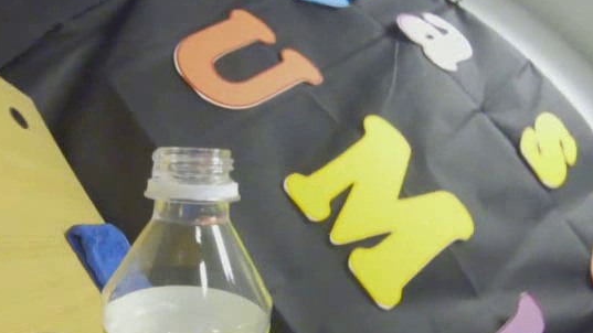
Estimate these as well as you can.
<question>What distance separates the spot at (339, 277) from the camera?</question>
<answer>I'd say 66.7 centimeters.</answer>
<question>What distance separates the spot at (141, 27) from the camera?</question>
<answer>I'd say 87.9 centimeters.</answer>
<question>What distance separates the spot at (335, 210) from the camera?</question>
<answer>I'd say 72.9 centimeters.</answer>
